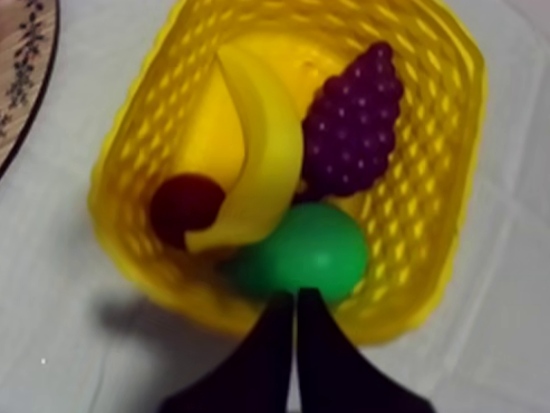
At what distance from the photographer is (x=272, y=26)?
0.953ft

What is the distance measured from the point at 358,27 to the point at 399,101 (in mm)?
59

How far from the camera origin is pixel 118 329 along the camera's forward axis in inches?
10.23

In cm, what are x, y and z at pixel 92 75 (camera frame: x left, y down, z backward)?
(12.9, -9.1, -27.5)

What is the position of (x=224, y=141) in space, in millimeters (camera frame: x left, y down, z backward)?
(33, -43, -284)

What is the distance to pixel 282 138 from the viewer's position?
0.261 m

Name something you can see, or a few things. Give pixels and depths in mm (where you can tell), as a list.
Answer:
- grapes (355,117): 264 mm
- basket (451,75): 250 mm
- banana (259,141): 267 mm
- red fruit (184,208): 242 mm
- pear (310,255)

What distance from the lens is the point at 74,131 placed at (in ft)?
0.881

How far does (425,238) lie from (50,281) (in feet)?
0.770

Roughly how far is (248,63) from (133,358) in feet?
0.688

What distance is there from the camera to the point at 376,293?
0.747 ft

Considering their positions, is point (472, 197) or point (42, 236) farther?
point (472, 197)

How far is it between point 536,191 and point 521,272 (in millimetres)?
77

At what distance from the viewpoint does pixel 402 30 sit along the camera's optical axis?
25.9 centimetres

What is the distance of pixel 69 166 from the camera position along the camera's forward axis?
0.872ft

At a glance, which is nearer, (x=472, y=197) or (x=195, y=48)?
(x=195, y=48)

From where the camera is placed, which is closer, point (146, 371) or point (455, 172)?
point (455, 172)

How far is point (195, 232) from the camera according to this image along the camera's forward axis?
0.234 metres
